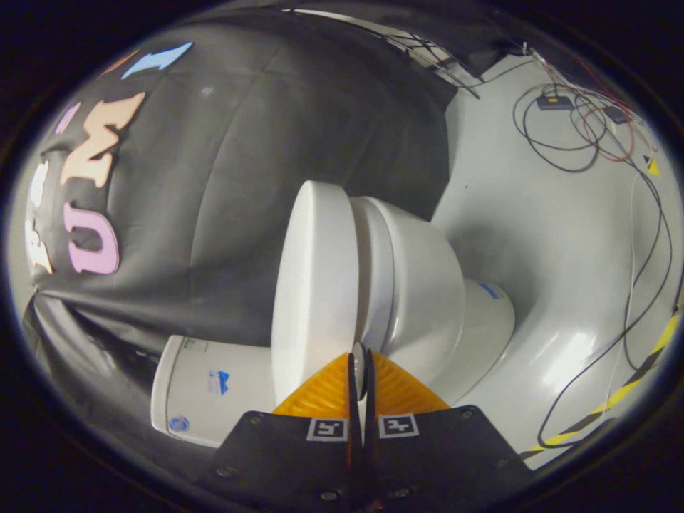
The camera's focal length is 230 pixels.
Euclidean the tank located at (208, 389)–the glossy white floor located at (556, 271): 703 mm
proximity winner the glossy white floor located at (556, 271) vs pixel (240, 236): the glossy white floor located at (556, 271)
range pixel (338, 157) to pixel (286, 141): 149 mm
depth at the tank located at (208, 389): 340 mm
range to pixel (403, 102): 544 mm
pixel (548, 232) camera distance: 303 mm
